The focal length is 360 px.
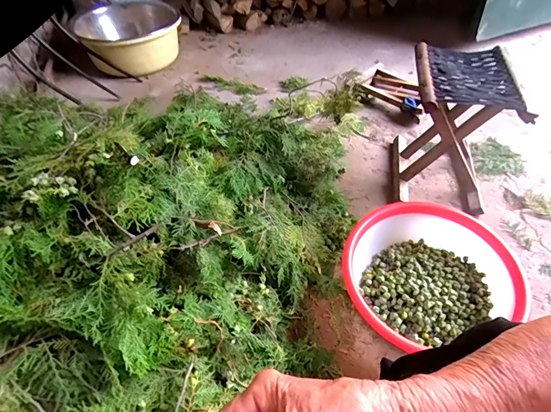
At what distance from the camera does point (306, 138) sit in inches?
48.27

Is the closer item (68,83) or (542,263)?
(542,263)

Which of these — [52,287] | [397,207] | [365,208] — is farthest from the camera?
[365,208]

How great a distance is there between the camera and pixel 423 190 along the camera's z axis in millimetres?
1070

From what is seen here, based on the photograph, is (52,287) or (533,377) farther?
(52,287)

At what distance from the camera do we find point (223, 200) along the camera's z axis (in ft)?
2.90

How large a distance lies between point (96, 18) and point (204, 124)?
101.2 centimetres

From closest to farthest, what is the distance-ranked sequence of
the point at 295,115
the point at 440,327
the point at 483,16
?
the point at 440,327 < the point at 295,115 < the point at 483,16

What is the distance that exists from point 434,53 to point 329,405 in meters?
0.98

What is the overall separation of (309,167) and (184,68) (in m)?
0.86

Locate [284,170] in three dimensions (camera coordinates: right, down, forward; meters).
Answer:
(0.029, -0.107, 1.080)

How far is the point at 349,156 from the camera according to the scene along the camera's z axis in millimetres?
1174

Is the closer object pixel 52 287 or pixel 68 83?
pixel 52 287

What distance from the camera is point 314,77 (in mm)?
1669

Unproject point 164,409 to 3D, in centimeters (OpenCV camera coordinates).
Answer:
(-16.4, 30.2, 52.6)

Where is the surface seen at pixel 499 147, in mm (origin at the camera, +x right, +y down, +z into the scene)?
(737, -193, 1151)

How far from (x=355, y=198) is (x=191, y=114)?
0.52 m

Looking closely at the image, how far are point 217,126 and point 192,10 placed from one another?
1.16 meters

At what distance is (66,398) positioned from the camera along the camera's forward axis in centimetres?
50.1

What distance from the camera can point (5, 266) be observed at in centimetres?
52.7

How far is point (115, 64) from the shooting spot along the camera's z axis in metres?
1.47

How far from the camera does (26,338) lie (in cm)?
53.1

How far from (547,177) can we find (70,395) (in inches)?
50.01
